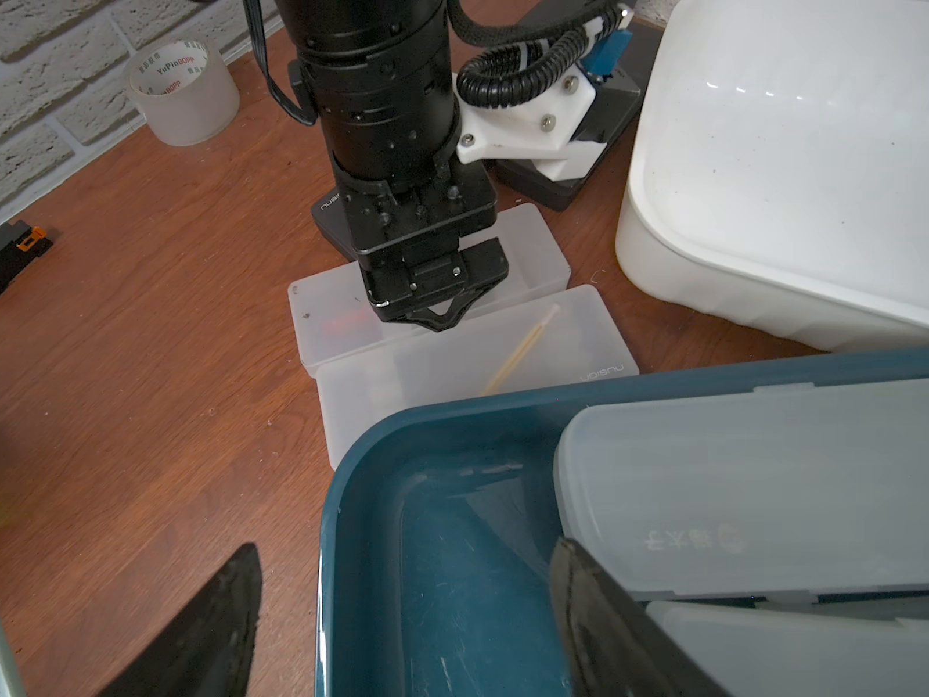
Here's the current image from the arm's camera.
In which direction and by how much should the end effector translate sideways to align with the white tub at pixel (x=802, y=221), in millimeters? Right 282 millimetres.
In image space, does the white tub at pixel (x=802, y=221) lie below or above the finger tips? Above.
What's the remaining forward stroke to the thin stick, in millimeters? 177 millimetres.
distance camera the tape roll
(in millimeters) 370 millimetres.
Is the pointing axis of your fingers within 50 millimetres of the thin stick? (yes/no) No.
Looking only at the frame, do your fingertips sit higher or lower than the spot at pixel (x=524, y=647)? Higher.
